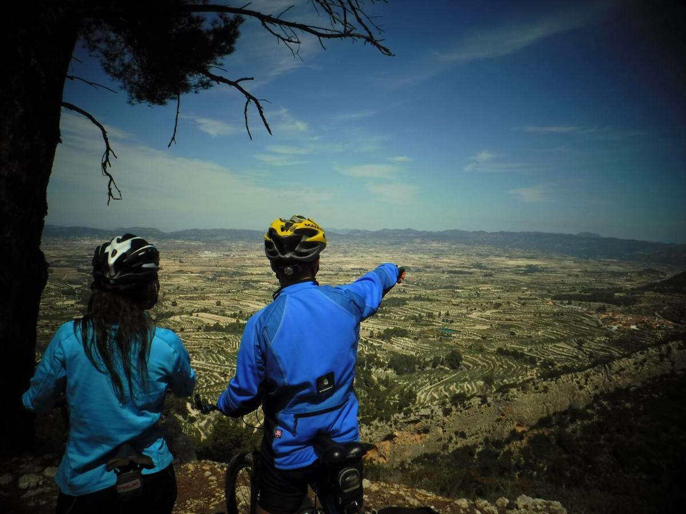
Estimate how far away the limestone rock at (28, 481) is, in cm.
286.5
